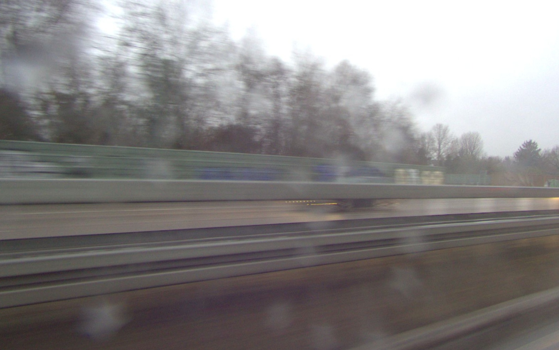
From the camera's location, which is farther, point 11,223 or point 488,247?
point 488,247

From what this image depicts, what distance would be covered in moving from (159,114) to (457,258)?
18606 millimetres

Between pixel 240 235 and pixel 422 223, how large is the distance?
310 cm

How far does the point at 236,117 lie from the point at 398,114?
15.6m

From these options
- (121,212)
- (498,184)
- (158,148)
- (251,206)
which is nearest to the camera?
(121,212)

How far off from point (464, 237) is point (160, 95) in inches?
759

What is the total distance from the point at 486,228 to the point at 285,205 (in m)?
3.59

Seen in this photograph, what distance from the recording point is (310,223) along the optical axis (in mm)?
4473

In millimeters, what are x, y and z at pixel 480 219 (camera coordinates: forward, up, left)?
(5449, -657, -3091)

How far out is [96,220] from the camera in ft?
9.14

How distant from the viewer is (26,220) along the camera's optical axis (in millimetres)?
2492

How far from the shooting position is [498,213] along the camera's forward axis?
250 inches

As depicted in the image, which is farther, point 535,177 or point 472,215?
point 535,177

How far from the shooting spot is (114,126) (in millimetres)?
25221

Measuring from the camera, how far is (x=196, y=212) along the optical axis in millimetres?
3171

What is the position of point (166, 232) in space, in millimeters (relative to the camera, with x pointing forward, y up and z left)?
(3595, -567, 1159)

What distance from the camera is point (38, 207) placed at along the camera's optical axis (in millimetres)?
2514

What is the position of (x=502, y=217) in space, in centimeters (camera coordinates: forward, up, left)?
(631, -72, -397)

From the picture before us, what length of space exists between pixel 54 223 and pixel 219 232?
1.65m

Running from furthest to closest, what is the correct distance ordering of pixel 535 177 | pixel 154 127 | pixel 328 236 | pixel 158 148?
pixel 535 177 → pixel 154 127 → pixel 158 148 → pixel 328 236

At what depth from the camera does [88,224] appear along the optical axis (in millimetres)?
2737

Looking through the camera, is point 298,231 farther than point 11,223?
Yes

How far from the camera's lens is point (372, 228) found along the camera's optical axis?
14.0 ft
